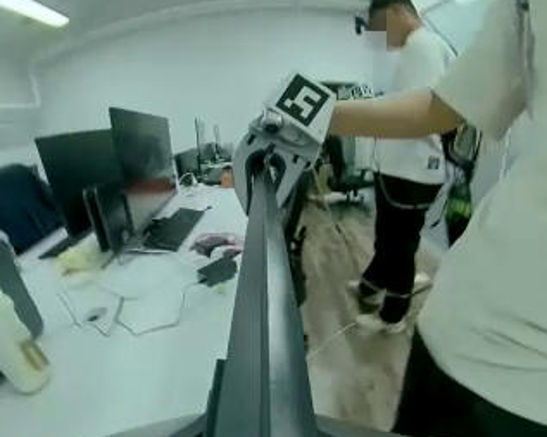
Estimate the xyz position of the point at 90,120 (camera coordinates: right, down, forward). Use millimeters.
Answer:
(-2753, -1691, 3559)

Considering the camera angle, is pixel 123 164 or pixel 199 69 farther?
pixel 199 69

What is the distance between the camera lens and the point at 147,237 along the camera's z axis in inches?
35.97

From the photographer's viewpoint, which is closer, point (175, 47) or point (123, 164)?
point (123, 164)

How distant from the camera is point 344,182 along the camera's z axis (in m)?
3.577

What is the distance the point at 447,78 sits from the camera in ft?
1.260

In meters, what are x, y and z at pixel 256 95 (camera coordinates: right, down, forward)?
(-0.226, -1.849, 3.934)

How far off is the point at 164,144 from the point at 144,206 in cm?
44.6

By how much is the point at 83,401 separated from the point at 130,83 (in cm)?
445.9

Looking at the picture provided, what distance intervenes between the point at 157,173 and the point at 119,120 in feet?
1.197

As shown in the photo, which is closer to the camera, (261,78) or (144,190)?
(144,190)

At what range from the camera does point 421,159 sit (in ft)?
3.878

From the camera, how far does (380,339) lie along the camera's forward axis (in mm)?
1460

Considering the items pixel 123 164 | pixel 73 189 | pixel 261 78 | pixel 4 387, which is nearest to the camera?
pixel 4 387

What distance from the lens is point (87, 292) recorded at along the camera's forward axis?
0.599 m

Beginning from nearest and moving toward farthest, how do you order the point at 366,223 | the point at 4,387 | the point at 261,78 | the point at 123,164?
the point at 4,387
the point at 123,164
the point at 366,223
the point at 261,78

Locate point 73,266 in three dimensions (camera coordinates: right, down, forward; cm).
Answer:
(-67.2, 13.1, 72.3)

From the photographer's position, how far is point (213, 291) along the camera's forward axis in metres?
0.606

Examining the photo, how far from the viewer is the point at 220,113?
389.2 cm

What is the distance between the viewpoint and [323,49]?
3.943m

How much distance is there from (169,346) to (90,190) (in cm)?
63.6

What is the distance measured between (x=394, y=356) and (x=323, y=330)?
454 millimetres

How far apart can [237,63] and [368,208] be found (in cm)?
291.4
